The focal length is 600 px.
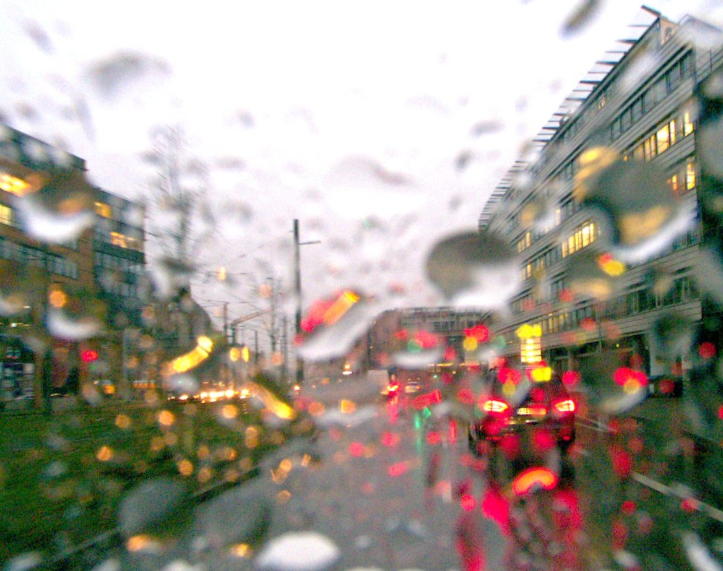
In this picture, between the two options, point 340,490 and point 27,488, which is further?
point 27,488

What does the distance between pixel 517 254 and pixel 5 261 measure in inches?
1851

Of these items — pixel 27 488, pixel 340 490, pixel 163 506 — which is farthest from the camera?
pixel 27 488

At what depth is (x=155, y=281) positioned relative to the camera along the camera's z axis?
1053cm

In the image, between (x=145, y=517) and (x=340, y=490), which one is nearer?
(x=145, y=517)

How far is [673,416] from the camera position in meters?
20.8

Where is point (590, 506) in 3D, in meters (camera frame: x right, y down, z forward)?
(3.97, 3.80, 9.92)

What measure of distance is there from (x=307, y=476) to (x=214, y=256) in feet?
15.1

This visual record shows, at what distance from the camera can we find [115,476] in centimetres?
902

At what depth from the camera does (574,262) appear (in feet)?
178

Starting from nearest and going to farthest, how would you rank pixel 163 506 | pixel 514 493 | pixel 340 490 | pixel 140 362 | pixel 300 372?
1. pixel 163 506
2. pixel 340 490
3. pixel 514 493
4. pixel 300 372
5. pixel 140 362

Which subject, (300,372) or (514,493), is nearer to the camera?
(514,493)

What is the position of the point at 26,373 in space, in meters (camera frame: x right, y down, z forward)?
(-32.32, 8.54, 57.86)

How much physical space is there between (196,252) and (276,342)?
11253mm

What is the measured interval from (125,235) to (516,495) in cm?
810

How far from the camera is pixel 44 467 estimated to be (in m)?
11.0

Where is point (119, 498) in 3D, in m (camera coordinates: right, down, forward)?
(-2.91, 2.54, 6.99)

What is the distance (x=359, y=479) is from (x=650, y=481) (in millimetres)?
4266

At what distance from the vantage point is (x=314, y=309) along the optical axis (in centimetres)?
3369

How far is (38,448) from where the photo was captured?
49.6 feet

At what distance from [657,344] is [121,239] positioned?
40.6m

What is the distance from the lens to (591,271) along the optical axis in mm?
53929

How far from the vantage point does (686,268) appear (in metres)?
36.6
